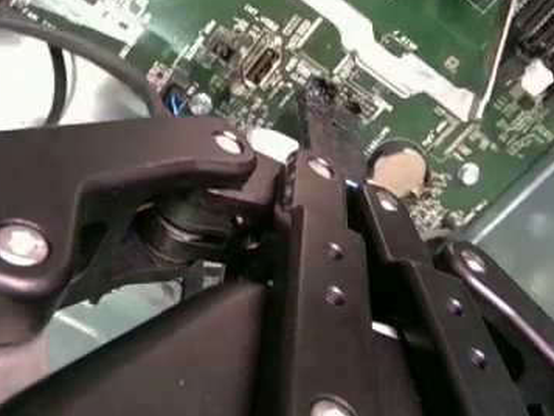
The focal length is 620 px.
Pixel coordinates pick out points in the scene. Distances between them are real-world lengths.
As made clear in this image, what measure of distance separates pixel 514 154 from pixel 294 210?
0.147 m

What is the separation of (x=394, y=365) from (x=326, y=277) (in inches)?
0.64

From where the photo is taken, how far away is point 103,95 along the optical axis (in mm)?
220

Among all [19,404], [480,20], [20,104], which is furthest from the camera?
[20,104]

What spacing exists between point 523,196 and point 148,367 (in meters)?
0.189

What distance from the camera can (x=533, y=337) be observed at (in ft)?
0.352

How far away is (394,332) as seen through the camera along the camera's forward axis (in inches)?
3.90

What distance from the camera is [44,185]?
8.0cm

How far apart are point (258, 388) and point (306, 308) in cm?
1.3

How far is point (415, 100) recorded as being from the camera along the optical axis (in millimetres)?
211

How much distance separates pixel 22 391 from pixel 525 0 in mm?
188

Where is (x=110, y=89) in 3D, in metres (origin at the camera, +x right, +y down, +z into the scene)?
(-0.060, -0.043, 0.219)

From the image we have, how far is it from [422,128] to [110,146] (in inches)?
5.73

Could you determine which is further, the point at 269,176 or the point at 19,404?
the point at 269,176

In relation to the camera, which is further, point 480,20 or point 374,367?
point 480,20

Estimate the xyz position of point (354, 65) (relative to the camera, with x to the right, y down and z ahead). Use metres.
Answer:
(0.026, -0.048, 0.204)

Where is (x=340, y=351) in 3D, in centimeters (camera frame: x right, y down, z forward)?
(0.8, 1.7, 7.6)

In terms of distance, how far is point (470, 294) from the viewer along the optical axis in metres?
0.114

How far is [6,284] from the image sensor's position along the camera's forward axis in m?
0.065

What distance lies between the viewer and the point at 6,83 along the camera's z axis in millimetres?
215

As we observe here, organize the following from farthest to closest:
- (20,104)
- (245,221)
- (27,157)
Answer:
(20,104) → (245,221) → (27,157)

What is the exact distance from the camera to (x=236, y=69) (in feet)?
0.643
